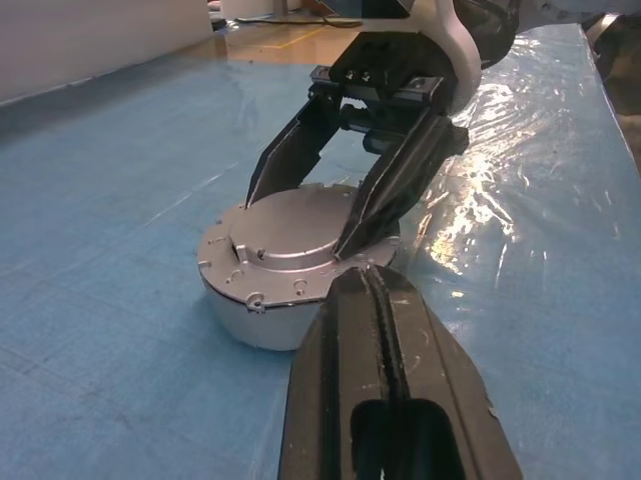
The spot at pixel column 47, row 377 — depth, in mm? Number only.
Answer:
166
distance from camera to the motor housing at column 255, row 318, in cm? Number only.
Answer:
15.0
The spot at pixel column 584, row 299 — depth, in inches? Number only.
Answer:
7.4
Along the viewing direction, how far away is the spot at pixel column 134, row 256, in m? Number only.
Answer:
0.232
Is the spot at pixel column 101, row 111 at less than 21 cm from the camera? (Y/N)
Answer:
N
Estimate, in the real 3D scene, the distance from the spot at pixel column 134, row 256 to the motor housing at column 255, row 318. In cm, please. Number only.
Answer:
12.1
